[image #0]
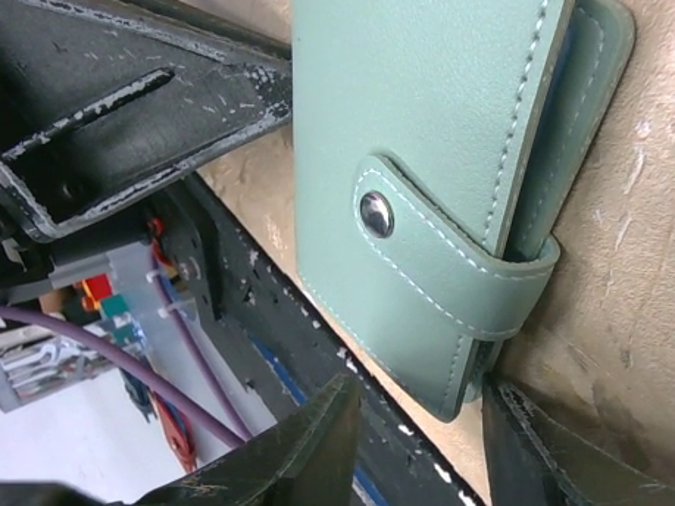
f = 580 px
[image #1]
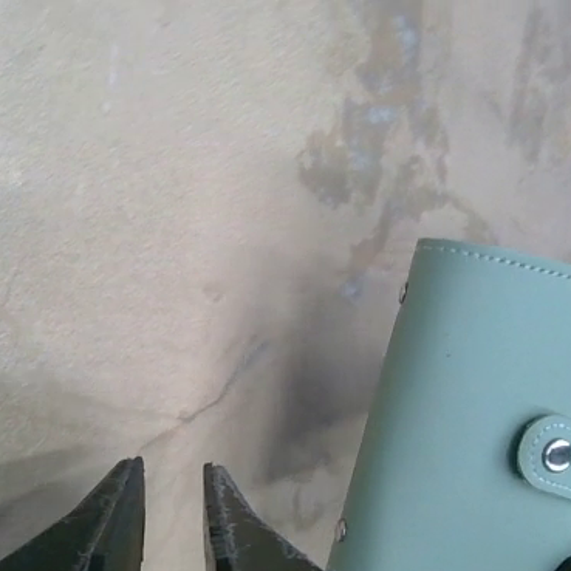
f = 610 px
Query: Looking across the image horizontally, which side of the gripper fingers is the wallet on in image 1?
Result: right
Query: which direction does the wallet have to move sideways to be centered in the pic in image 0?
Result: left
